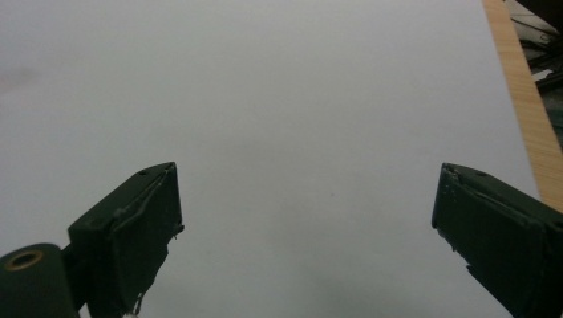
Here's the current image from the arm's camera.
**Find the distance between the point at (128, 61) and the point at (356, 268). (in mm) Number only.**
241

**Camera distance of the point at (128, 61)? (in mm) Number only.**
246

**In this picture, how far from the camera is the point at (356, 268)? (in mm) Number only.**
142

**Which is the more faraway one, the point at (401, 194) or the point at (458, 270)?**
point at (401, 194)

